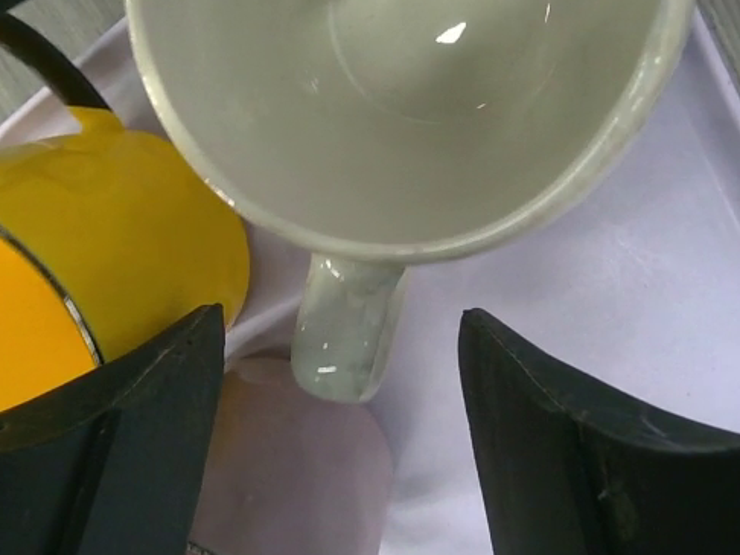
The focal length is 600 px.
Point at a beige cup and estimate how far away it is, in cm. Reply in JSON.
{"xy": [402, 64], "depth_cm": 16.5}
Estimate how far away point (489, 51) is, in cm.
15.9
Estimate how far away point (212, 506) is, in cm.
14.0
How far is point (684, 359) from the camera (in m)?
0.176
